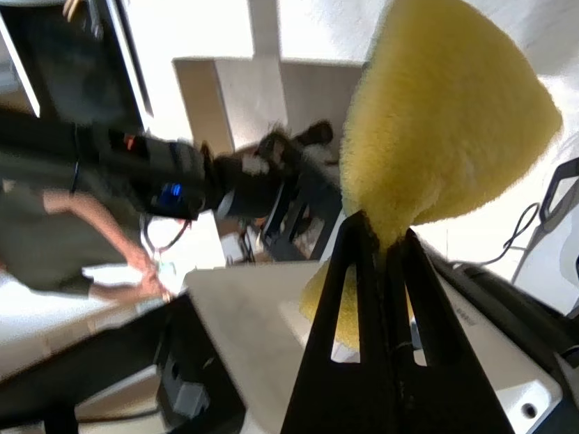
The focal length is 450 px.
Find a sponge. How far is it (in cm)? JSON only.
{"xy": [454, 119], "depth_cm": 11.3}
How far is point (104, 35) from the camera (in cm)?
114.8
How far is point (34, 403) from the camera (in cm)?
24.2
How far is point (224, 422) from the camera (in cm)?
21.1
